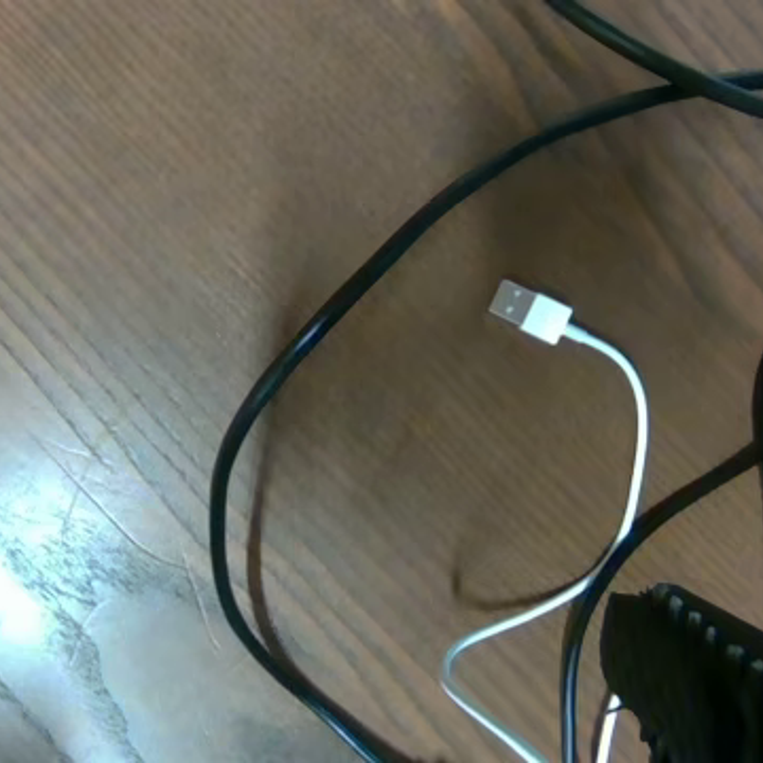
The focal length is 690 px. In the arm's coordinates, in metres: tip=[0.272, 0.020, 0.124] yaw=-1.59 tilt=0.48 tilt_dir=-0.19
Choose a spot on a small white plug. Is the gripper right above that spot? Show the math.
Small white plug: at (533, 310)
Going straight down, the gripper lands at: (258, 491)
Offset right in the picture: about 0.091 m
Offset up in the picture: about 0.062 m
Picture right, in the arm's axes = (cos(yaw), sin(yaw)) = (cos(-1.59), sin(-1.59)) = (-0.019, -1.000)
Picture up, in the arm's axes = (-sin(yaw), cos(yaw)) = (1.000, -0.019)
Move = offset right * picture right + offset up * picture up = 0.091 * (-0.019, -1.000) + 0.062 * (1.000, -0.019) = (0.060, -0.092) m
New position = tip + move = (0.272, 0.020) + (0.060, -0.092) = (0.332, -0.072) m
Distance to move = sqrt(0.060^2 + (-0.092)^2) = 0.110 m
Lined up (within 0.02 m)? 0.110 >= 0.02, so no
